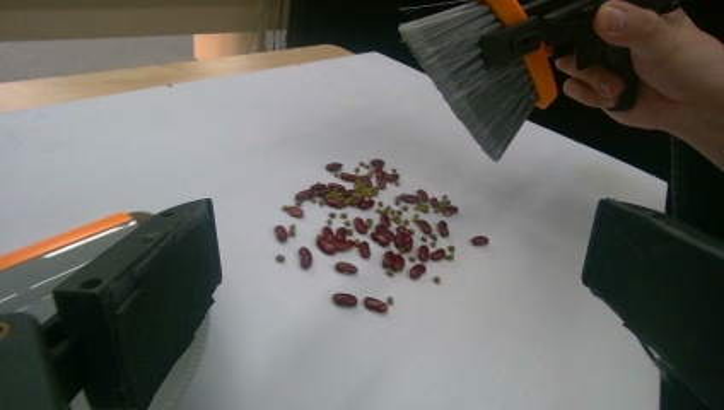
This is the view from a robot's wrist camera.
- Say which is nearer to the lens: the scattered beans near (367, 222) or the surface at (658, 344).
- the surface at (658, 344)
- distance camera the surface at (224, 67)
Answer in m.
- around 0.511m
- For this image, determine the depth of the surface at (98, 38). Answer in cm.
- around 127.5cm
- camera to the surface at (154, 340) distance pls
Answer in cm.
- around 6.5cm
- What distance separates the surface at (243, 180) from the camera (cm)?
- around 30.6cm
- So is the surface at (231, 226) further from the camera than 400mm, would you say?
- no
